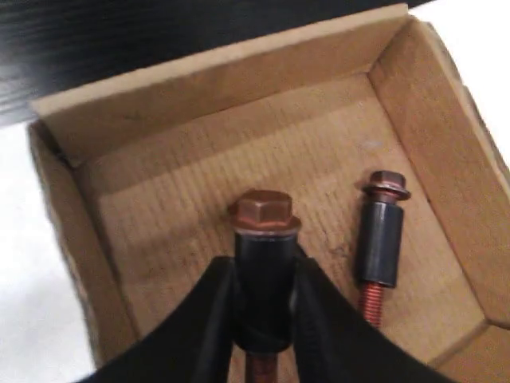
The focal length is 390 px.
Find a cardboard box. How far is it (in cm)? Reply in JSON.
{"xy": [144, 153], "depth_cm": 16.3}
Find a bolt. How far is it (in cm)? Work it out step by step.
Pixel: (264, 211)
Endpoints: (235, 213), (292, 213)
Size in pixels = 292 - 235 = 57 px
Real size ≈ 1.6 cm
Depth = focal length × real size / size in pixels = 390 × 1.6 / 57 = 10.9 cm
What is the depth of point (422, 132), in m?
0.185
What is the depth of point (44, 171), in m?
0.119
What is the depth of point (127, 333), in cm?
13.7
